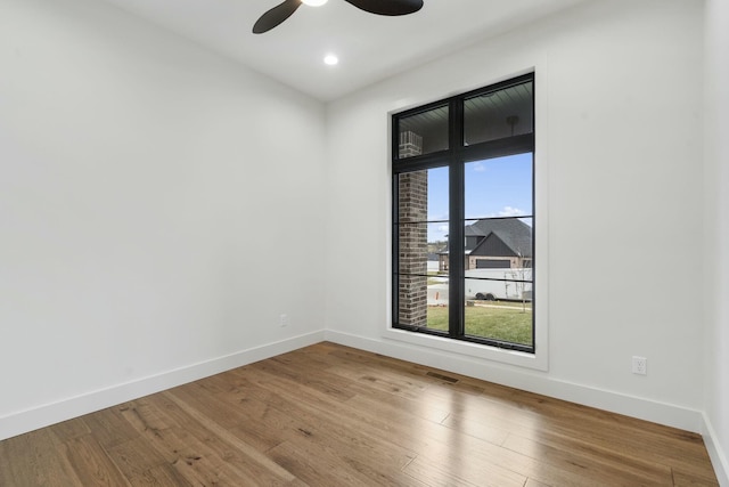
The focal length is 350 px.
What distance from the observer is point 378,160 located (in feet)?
12.7

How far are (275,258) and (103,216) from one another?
160cm

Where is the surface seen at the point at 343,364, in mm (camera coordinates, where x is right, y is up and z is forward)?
(-214, -1227, 3518)

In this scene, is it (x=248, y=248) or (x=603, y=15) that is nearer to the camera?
(x=603, y=15)

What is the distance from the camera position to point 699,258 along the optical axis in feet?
7.23

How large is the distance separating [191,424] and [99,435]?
1.78 feet

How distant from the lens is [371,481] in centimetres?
177

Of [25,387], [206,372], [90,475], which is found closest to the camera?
[90,475]

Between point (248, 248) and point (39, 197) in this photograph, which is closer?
point (39, 197)

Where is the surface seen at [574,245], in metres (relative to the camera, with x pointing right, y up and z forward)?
(1.60, -0.02, 2.63)

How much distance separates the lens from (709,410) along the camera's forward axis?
2.06 meters

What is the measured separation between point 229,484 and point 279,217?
8.53ft

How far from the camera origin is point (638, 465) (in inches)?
74.2

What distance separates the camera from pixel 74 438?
2174mm

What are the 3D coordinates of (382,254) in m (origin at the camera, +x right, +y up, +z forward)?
(0.20, -0.13, 3.85)

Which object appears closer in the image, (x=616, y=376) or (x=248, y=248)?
(x=616, y=376)

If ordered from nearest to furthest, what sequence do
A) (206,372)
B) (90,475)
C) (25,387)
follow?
(90,475) < (25,387) < (206,372)

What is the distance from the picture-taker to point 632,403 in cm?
239

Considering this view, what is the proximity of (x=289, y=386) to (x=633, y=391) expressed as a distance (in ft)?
8.47

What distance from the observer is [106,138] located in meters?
2.61

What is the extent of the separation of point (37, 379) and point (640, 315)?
13.4 feet

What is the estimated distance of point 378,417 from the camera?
95.3 inches

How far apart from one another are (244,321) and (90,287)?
134 cm
